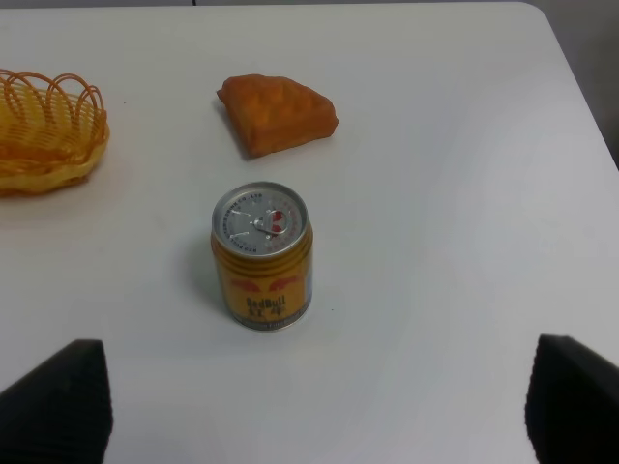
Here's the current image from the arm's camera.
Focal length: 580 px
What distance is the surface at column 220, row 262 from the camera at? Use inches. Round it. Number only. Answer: 14
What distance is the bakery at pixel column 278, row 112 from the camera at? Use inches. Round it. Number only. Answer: 20
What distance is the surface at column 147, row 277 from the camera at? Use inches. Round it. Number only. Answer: 17
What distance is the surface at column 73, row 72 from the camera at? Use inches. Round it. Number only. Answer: 23
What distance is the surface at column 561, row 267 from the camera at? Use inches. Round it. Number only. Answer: 18
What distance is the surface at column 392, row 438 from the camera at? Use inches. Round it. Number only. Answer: 14
